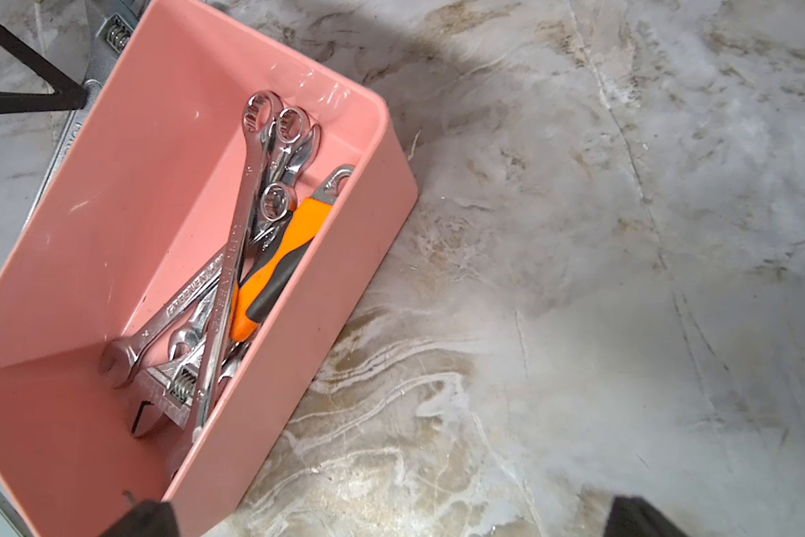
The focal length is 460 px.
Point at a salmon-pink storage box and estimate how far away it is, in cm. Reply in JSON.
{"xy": [129, 222], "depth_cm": 28.0}
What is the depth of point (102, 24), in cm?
37.1
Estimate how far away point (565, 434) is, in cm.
21.6
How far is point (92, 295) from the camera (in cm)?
28.4
